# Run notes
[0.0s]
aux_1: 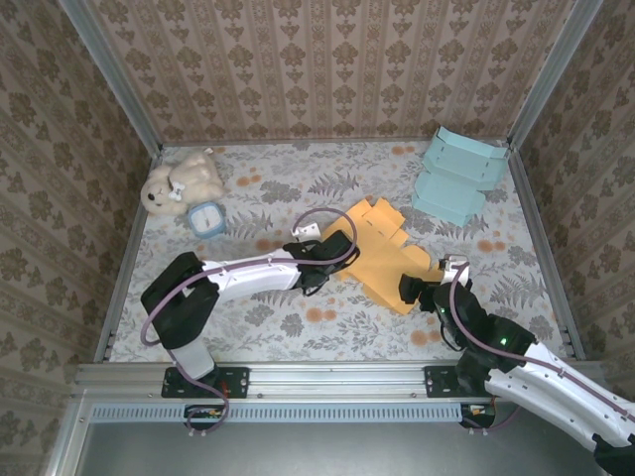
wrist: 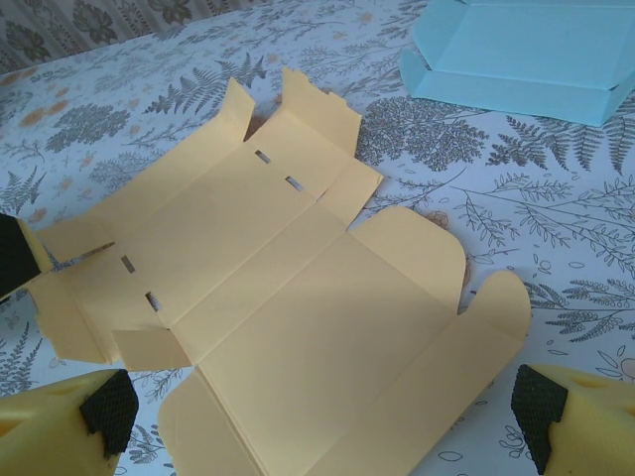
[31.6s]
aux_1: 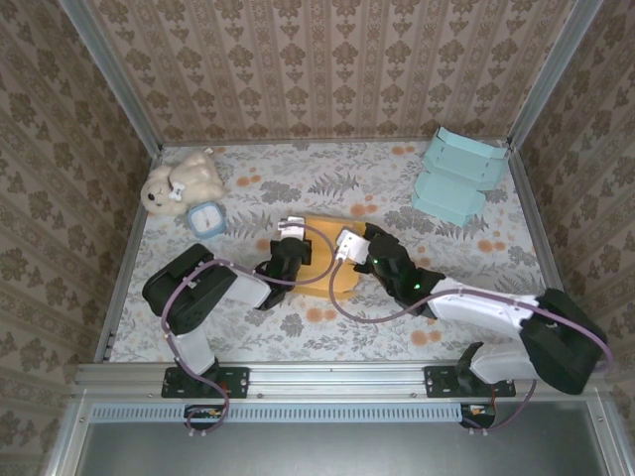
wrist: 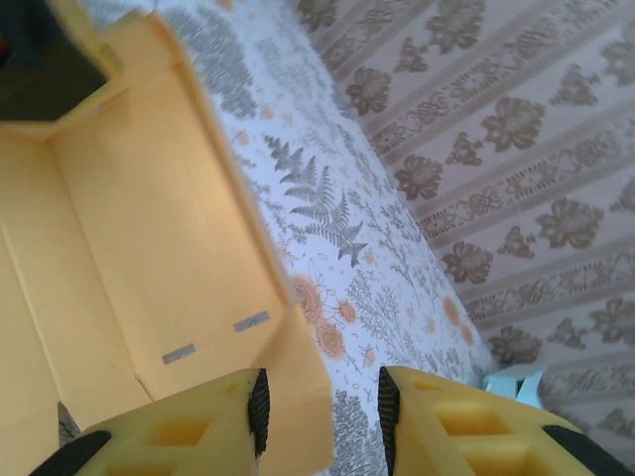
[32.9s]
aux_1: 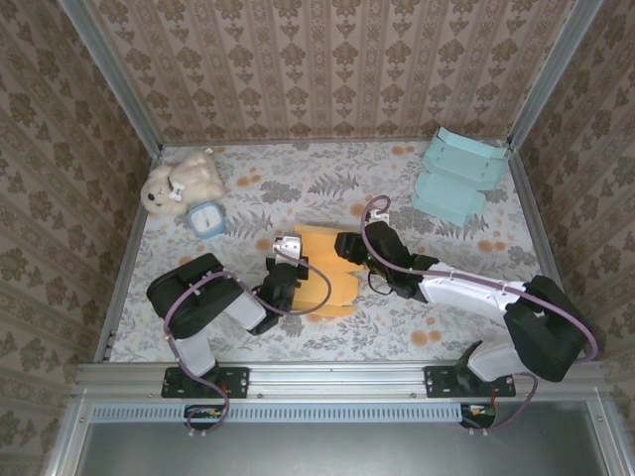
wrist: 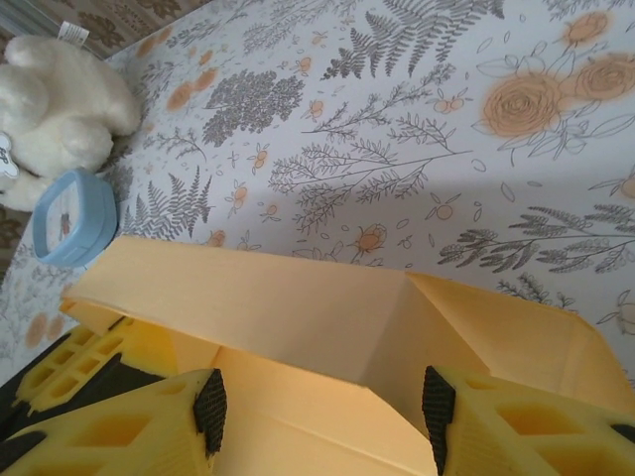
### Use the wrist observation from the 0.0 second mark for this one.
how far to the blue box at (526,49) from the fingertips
About 365mm.

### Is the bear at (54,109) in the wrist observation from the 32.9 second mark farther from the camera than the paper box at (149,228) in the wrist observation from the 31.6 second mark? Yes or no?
Yes.

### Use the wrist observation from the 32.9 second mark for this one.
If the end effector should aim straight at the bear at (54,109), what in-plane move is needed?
Left 267mm, then up 25mm.

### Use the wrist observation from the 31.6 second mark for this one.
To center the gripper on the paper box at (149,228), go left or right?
Left.

